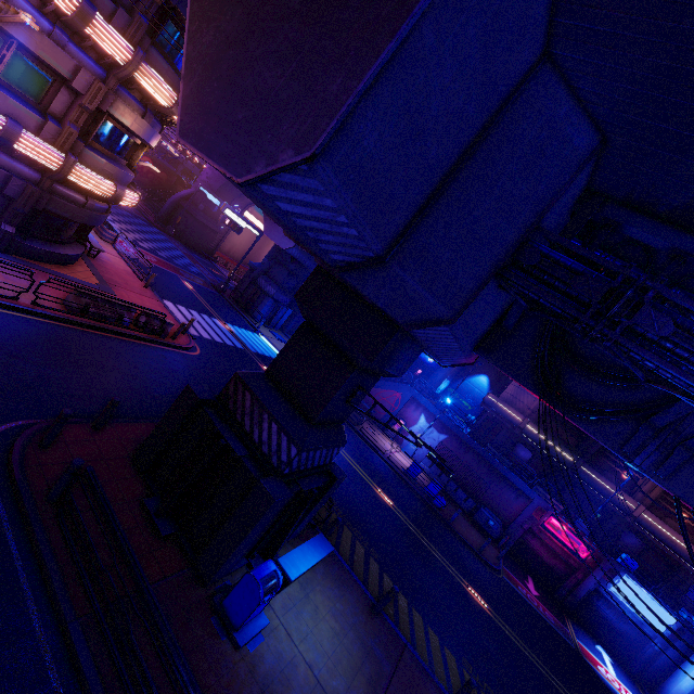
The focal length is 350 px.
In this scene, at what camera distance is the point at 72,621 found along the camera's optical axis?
5832 mm

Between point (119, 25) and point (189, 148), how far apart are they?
41.9 ft

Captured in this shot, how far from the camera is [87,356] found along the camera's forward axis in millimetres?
12359

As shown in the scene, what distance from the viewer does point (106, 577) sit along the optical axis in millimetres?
6734

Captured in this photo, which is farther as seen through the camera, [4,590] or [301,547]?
[301,547]

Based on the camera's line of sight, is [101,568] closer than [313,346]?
Yes

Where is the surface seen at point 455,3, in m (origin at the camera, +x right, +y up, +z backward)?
(1.32, 4.15, -4.19)

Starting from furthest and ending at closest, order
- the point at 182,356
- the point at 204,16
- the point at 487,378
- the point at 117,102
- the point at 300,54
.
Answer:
the point at 487,378 > the point at 182,356 > the point at 117,102 > the point at 204,16 > the point at 300,54

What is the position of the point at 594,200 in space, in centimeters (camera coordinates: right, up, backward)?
(579, 343, -811)

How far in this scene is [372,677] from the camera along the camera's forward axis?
886cm

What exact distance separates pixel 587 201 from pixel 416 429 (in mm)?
24982

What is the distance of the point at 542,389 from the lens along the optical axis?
909 centimetres

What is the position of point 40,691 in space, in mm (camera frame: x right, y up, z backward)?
(-4504, -5062, -5102)

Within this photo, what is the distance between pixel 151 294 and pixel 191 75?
18.5 metres

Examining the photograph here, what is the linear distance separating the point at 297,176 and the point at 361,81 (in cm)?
125

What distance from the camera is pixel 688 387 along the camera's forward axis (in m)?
5.91

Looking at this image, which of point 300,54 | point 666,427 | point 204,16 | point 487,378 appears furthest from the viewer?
point 487,378

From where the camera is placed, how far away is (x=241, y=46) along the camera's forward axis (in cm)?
496

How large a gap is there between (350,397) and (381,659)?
725cm

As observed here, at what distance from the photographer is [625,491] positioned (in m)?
28.9

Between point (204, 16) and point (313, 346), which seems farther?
point (313, 346)

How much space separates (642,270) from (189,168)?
235 feet

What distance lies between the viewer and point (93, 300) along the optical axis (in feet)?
46.5
